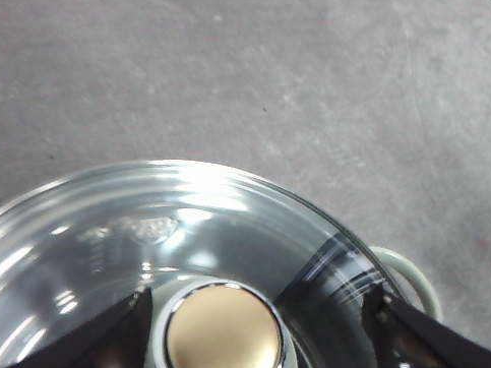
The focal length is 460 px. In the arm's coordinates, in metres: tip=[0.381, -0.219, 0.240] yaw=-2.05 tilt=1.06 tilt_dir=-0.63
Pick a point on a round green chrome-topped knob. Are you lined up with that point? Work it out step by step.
Round green chrome-topped knob: pixel (224, 343)
Where the gripper would land if lowered vertically: (237, 341)
Error right in the picture ~ -0.005 m
Error up in the picture ~ -0.001 m
Picture right, in the arm's axes = (cos(yaw), sin(yaw)) = (cos(-2.05), sin(-2.05)) = (-0.461, -0.887)
Picture up, in the arm's axes = (-sin(yaw), cos(yaw)) = (0.887, -0.461)
Move = error right * picture right + error up * picture up = -0.005 * (-0.461, -0.887) + (-0.001) * (0.887, -0.461) = (0.001, 0.005) m
Goal = tip + move = (0.381, -0.219) + (0.001, 0.005) = (0.382, -0.214) m
Distance to move = sqrt(0.001**2 + 0.005**2) = 0.005 m
Lined up (within 0.02 m)? 0.005 < 0.02, so yes
